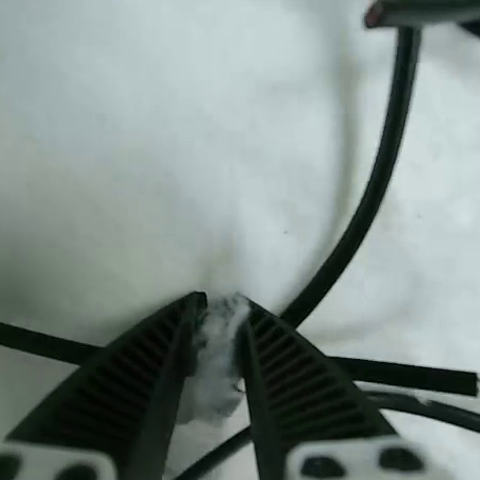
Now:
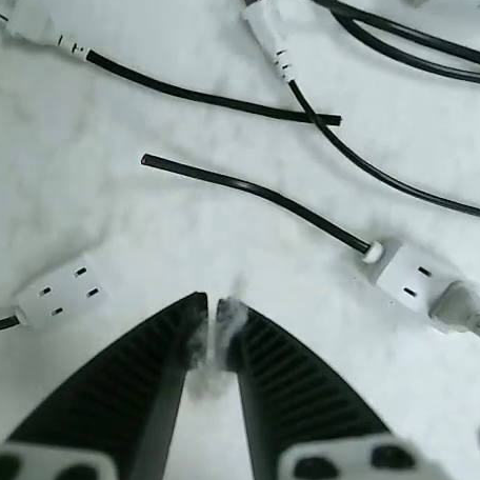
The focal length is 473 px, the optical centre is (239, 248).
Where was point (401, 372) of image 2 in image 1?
out of view
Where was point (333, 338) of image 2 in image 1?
out of view
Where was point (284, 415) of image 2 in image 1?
on the gripper
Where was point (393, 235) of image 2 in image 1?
out of view
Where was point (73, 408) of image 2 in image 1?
on the gripper
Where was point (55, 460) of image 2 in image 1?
on the gripper
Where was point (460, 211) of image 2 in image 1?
out of view
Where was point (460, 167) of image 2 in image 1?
out of view
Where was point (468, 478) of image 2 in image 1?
out of view
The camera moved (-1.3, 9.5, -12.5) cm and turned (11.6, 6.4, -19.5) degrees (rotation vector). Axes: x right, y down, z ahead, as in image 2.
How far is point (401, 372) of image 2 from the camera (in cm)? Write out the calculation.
Match in image 1: out of view, so can't triangulate
Depth by eye: about 25.8 cm
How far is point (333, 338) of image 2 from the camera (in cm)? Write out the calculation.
Match in image 1: out of view, so can't triangulate
Depth by eye: about 25.6 cm
